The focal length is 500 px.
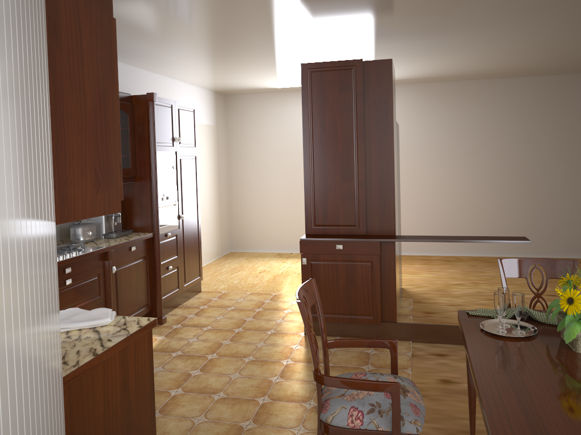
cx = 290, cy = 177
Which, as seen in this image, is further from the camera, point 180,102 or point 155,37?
point 180,102

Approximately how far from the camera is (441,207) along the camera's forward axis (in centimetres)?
710

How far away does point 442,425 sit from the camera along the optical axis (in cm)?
266

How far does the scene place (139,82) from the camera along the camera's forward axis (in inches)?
211

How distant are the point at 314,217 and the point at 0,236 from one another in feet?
11.2

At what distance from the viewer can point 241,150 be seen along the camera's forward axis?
25.5 feet

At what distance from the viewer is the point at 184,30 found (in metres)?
3.89

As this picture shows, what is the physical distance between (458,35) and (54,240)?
389 centimetres

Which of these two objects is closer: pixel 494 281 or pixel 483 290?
pixel 483 290

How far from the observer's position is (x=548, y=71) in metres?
6.40

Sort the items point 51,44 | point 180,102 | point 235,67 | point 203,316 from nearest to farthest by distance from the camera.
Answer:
1. point 51,44
2. point 203,316
3. point 180,102
4. point 235,67

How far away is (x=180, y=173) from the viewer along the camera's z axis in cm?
500

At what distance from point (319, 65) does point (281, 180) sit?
12.3ft

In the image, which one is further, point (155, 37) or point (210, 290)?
point (210, 290)

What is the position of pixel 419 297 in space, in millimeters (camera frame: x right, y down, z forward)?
(1293, 1211, 5046)

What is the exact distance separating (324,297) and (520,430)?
9.03 feet

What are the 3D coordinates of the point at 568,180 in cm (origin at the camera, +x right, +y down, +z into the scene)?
(371, 4, 669)

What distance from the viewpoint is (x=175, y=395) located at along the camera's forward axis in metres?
3.07

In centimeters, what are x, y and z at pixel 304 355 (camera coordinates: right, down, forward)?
(10, 129, 363)

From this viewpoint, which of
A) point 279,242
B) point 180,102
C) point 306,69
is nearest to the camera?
point 306,69

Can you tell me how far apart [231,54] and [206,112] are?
7.76ft

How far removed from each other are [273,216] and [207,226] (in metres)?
1.12

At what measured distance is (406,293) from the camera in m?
5.20
